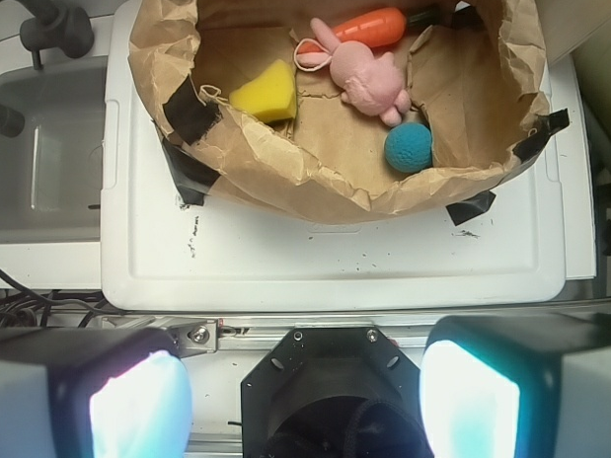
The depth of the bag seen at (317, 184) is 158 millimeters.
The scene depth at the white lid seen at (327, 263) is 271 millimeters.
From where the picture was taken, the grey sink seen at (45, 159) is about 308 millimeters away.
The spot at (357, 128) is at a depth of 284 millimeters.
Along the camera's viewing axis, the spot at (143, 281) is 265 millimeters out.
From the lens, the spot at (306, 135) is about 279 millimeters away.
